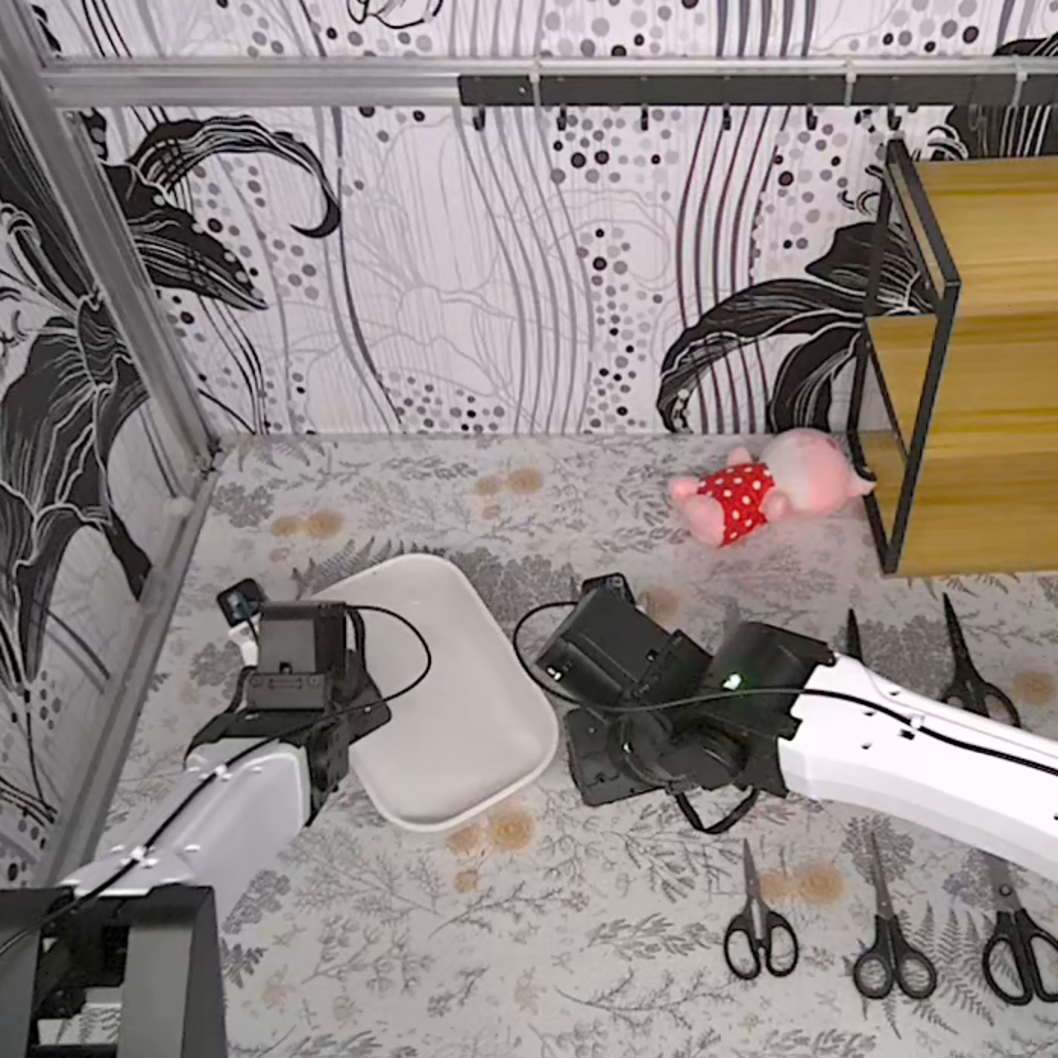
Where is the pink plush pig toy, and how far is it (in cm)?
(805, 471), 111.8 cm
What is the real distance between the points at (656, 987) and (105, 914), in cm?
48.8
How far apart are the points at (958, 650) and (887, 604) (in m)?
0.08
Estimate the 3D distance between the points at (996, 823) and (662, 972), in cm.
44.5
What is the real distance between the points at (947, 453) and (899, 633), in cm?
18.9
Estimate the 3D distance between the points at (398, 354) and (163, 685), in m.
0.41
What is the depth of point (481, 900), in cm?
90.8
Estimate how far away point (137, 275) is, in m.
1.08
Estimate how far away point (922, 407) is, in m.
0.93
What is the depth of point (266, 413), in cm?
125.4
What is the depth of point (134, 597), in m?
1.15
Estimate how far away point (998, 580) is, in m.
1.11
